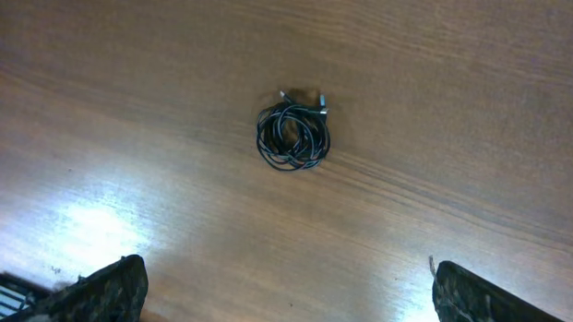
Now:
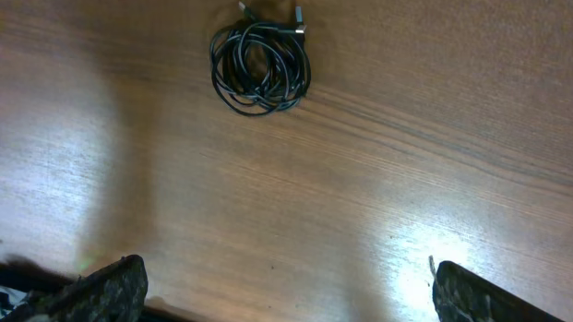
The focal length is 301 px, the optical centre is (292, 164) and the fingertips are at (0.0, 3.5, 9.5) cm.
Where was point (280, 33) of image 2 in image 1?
[309, 113]
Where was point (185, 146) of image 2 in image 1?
[227, 194]
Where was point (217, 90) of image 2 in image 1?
[259, 151]
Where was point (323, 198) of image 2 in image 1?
[338, 242]
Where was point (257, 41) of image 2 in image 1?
[292, 117]
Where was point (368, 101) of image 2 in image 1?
[374, 163]
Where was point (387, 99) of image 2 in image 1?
[389, 162]
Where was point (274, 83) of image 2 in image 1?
[302, 147]
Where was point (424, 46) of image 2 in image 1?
[415, 125]
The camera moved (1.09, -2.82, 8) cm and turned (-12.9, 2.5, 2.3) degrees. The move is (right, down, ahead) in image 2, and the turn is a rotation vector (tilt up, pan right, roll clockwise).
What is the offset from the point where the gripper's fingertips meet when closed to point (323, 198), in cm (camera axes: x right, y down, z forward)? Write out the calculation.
Same point in image 1: (338, 242)
Lens distortion: small
Corrected for the turn = (338, 242) rotated by (12.9, -2.5, -2.3) degrees = (325, 171)
Shift in y = 171 - 198 = -27 px
Pixels from centre = 171 - 164 = 7 px
Depth = (focal length · move down - pixels from centre · move ahead) / shift = (301 · (-2.82) - 7 · 8) / (-27) = (-848.82 - 56) / (-27) = -904.82 / (-27) = 33.5 cm
Right of the camera = (x - centre x) · depth / focal length = (323 - 292) · 33.5 / 301 = 3.5 cm
Down from the camera = (y - centre y) · depth / focal length = (198 - 164) · 33.5 / 301 = 3.8 cm
Offset = (right, down, depth) - fingertips = (3.5, 3.8, 33.5) - (0.0, 3.5, 9.5) = (3.5, 0.3, 24.0) cm
Between the fingers? no
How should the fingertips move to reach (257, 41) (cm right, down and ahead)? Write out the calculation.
Same point in image 1: (292, 117)
Lens distortion: small
Corrected for the turn = (292, 117) rotated by (12.9, -2.5, -2.3) degrees = (275, 44)
Shift in x = 275 - 257 = 18 px
Pixels from centre = 275 - 292 = -17 px
Depth = (focal length · move right - pixels from centre · move ahead) / shift = (301 · 1.09 - (-17) · 8) / 18 = (328.09 - (-136)) / 18 = 464.09 / 18 = 25.8 cm
Right of the camera ≈ -3.0 cm
Down from the camera ≈ -10.7 cm
Offset = (right, down, depth) - fingertips = (-3.0, -10.7, 25.8) - (0.0, 3.5, 9.5) = (-3.0, -14.2, 16.3) cm
Between the fingers? no
